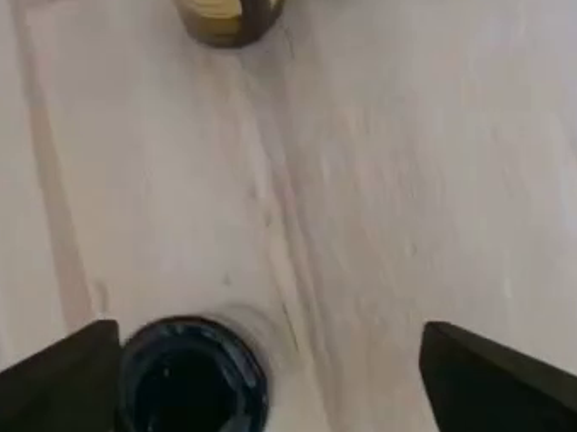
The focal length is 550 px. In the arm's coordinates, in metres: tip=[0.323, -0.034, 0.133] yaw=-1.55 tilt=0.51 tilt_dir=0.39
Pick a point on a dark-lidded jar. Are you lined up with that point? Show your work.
Dark-lidded jar: at (188, 402)
Where the gripper would land: (307, 336)
Offset right in the image ≈ -0.025 m
Offset up in the image ≈ -0.014 m
Image right, in the arm's axes = (cos(yaw), sin(yaw)) = (cos(-1.55), sin(-1.55)) = (0.021, -1.000)
Image up, in the arm's axes = (-sin(yaw), cos(yaw)) = (1.000, 0.021)
Move = offset right × image right + offset up × image up = -0.025 × (0.021, -1.000) + (-0.014) × (1.000, 0.021) = (-0.015, 0.025) m
Target = tip + move = (0.323, -0.034) + (-0.015, 0.025) = (0.308, -0.009) m
Length of the move = √((-0.015)² + 0.025²) = 0.029 m
Lined up (within 0.02 m)? 0.029 ≥ 0.02, so no
